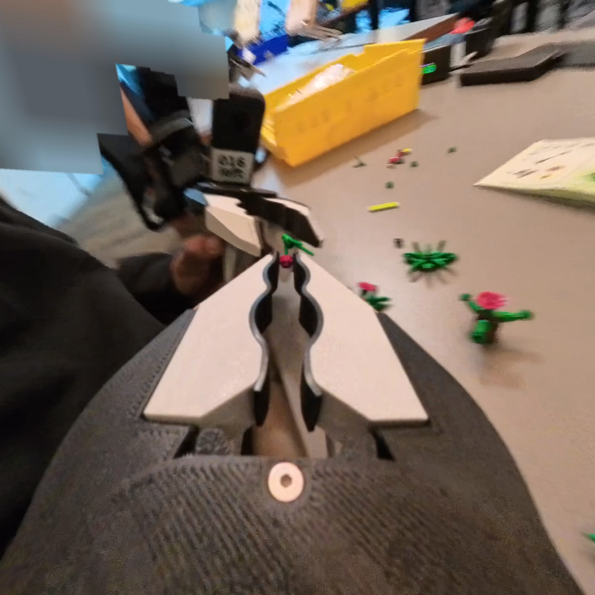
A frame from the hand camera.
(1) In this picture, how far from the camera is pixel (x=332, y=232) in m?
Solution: ~0.356 meters
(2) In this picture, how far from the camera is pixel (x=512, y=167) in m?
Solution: ~0.323 meters
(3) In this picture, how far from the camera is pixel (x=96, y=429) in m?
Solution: ~0.062 meters
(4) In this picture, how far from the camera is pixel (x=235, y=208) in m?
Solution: ~0.189 meters
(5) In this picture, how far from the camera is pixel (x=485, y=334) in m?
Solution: ~0.192 meters
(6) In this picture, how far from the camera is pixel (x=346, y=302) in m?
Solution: ~0.100 meters
